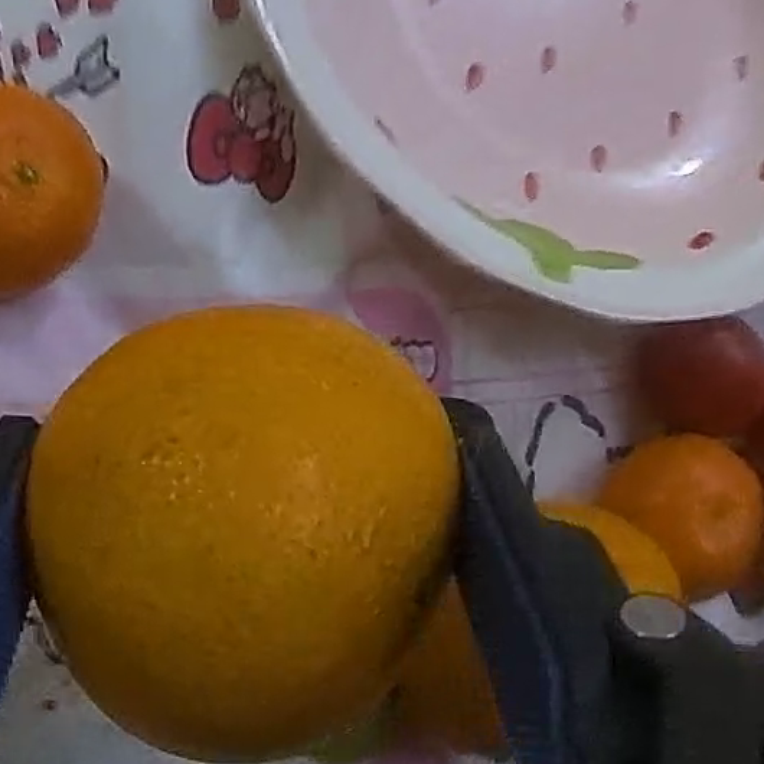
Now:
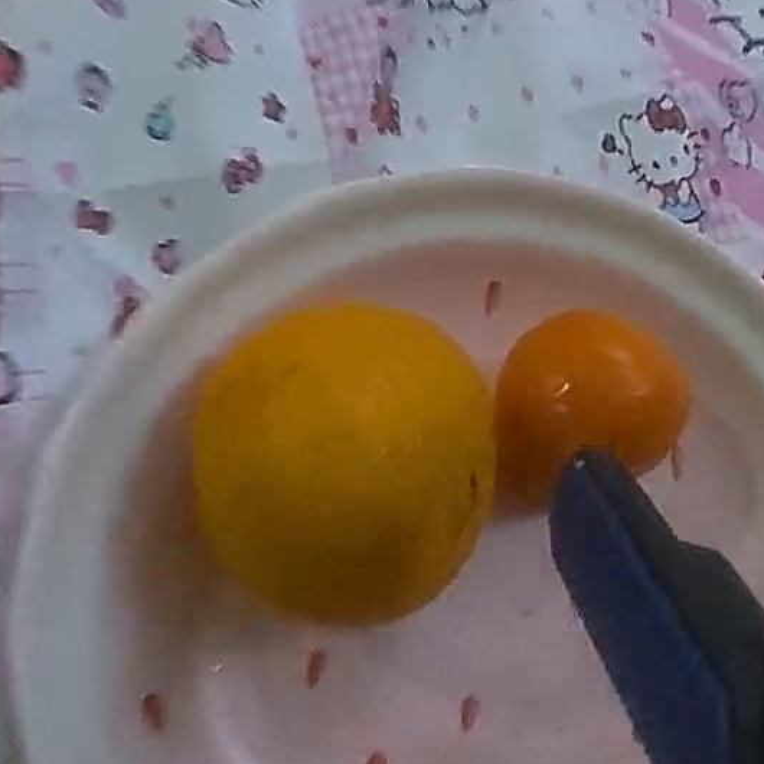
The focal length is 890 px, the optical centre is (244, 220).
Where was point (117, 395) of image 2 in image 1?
out of view
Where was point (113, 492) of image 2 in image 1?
out of view
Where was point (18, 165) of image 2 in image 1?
out of view
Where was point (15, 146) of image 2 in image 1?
out of view
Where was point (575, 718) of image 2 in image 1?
[627, 95]
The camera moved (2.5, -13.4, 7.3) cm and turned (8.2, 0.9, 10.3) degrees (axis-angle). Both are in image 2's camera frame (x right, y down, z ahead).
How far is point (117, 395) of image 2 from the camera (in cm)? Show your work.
In image 1: out of view, so can't triangulate
Depth by eye ≈ 17.2 cm
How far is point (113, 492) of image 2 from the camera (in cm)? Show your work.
In image 1: out of view, so can't triangulate
Depth by eye ≈ 16.8 cm
